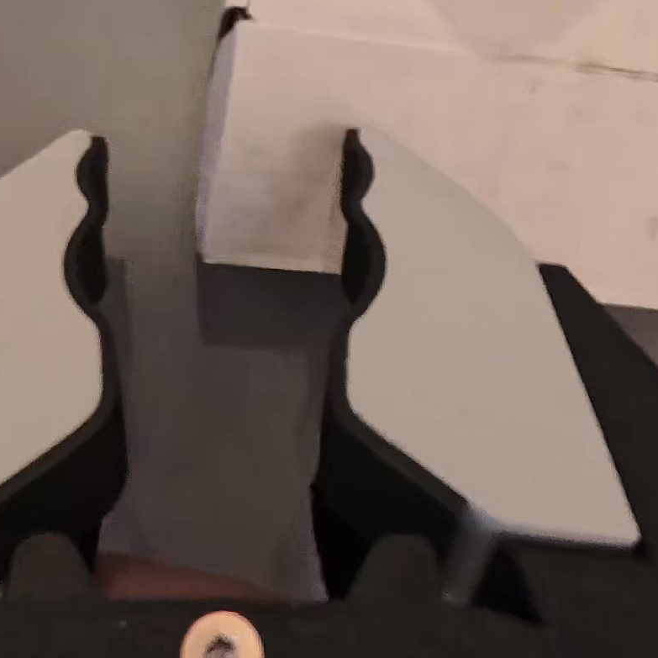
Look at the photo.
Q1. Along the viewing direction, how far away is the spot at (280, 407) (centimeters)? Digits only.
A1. 18.0

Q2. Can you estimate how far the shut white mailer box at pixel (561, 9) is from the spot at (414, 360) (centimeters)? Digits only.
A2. 10.5

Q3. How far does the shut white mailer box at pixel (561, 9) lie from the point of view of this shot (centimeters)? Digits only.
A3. 14.5

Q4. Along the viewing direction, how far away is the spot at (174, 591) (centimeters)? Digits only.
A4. 17.1

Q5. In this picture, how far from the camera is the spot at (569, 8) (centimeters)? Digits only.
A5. 14.5

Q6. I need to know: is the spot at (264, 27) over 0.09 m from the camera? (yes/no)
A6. yes

